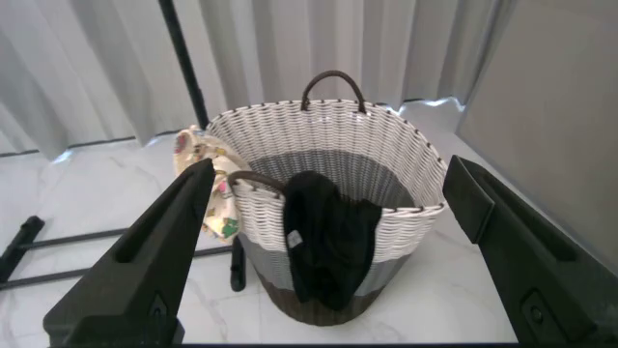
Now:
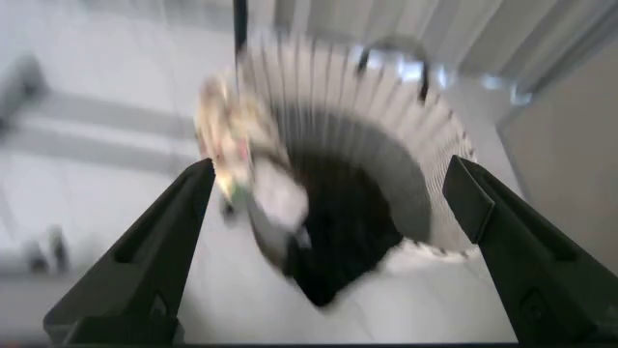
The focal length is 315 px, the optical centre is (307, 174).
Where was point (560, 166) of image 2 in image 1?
[519, 139]
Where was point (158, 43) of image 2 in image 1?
[138, 160]
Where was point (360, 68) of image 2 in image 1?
[305, 104]
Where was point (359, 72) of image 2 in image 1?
[306, 110]
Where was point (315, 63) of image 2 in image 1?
[268, 115]
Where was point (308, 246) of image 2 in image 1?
[301, 244]
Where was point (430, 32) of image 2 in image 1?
[364, 77]
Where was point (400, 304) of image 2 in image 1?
[431, 313]
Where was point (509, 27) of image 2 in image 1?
[425, 53]
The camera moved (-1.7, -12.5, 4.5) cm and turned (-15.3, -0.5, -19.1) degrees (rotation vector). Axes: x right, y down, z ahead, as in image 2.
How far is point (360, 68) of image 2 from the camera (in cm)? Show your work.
In image 1: (305, 104)
Lens distortion: small
Without the rotation = (305, 104) rotated by (15.3, 0.5, 19.1) degrees = (348, 14)
Disparity in y = 14 − 68 = -54 px
Pixels from centre = 14 − 174 = -160 px
Depth = (focal length × move down − pixels from centre × move ahead) ÷ disparity = (315 × (-12.5) − (-160) × 4.5) ÷ (-54) = (-3937.5 − (-720)) ÷ (-54) = -3217.5 ÷ (-54) = 59.6 cm
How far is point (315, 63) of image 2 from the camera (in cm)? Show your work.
In image 1: (268, 115)
Lens distortion: small
Without the rotation = (268, 115) rotated by (15.3, 0.5, 19.1) degrees = (305, 12)
Disparity in y = 12 − 63 = -51 px
Pixels from centre = 12 − 174 = -162 px
Depth = (focal length × move down − pixels from centre × move ahead) ÷ disparity = (315 × (-12.5) − (-162) × 4.5) ÷ (-51) = (-3937.5 − (-729)) ÷ (-51) = -3208.5 ÷ (-51) = 62.9 cm
